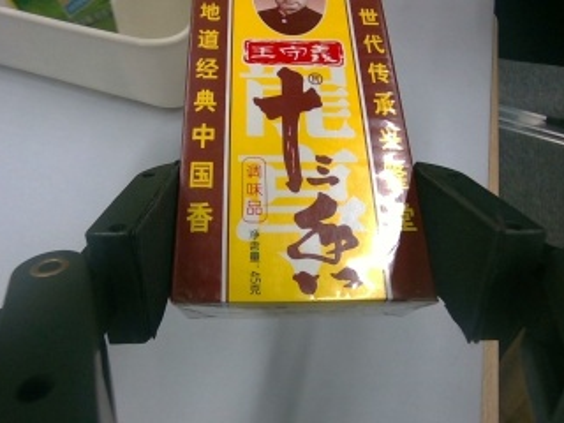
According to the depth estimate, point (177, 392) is 14.5 cm from the camera.
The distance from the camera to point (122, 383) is 14.5 cm.
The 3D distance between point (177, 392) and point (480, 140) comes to 20.3 cm.
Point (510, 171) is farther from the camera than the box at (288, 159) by 99.2 cm.
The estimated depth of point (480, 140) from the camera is 22.1 cm.
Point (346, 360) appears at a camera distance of 15.5 cm.
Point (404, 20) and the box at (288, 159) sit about 23.9 cm from each other.
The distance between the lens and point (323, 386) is 14.9 cm.
